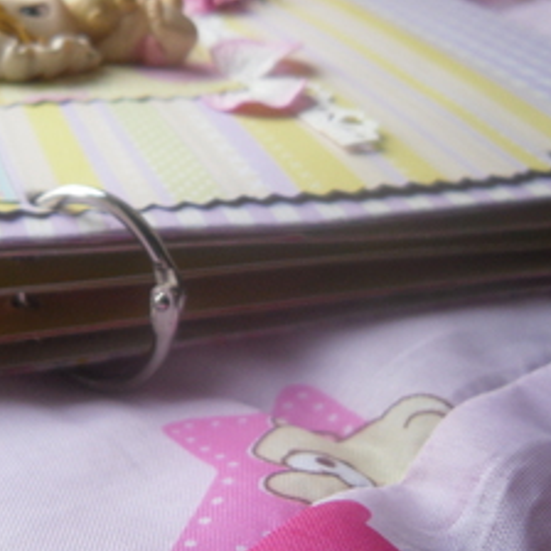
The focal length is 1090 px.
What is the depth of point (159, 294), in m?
0.16
